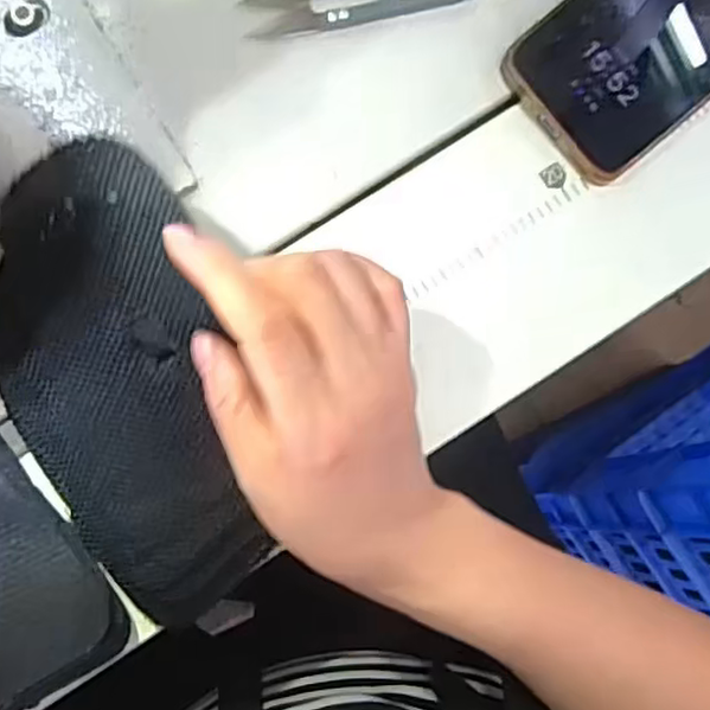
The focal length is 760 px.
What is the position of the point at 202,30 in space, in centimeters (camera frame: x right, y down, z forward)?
(-6.7, -13.8, 34.8)

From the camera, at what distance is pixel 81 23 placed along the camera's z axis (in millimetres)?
335

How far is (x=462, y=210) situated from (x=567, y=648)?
7.90 inches

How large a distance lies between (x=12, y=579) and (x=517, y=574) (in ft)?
0.665

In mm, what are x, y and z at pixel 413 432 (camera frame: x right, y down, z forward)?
(22, 31, 293)

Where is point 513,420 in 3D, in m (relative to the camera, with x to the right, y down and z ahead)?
(0.243, 0.107, 1.196)

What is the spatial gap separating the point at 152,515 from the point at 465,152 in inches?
8.67

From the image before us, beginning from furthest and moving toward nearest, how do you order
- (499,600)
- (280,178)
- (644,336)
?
(644,336)
(280,178)
(499,600)

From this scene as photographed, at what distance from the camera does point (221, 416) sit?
0.274 metres

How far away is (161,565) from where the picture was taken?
300 millimetres

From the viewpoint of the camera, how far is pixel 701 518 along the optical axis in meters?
0.510

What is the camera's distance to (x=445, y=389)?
34.7 cm

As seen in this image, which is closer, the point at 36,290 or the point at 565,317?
the point at 36,290

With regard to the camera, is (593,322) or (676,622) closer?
(676,622)

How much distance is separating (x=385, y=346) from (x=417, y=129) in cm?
13.2

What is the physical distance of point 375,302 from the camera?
27.9 cm

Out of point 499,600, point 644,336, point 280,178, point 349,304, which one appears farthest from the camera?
point 644,336

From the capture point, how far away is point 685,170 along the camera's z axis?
1.259ft

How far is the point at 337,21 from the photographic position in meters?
0.362

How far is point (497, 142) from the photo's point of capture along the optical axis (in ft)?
1.236

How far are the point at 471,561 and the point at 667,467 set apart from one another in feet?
0.998

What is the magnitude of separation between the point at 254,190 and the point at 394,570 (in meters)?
0.179
